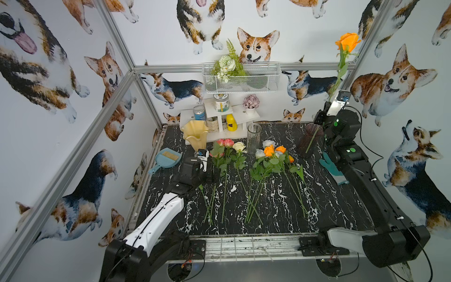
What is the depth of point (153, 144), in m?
1.19
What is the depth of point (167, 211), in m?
0.51
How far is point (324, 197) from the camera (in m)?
0.90
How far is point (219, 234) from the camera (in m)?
0.80
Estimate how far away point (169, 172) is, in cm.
100.6
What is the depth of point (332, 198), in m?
0.90
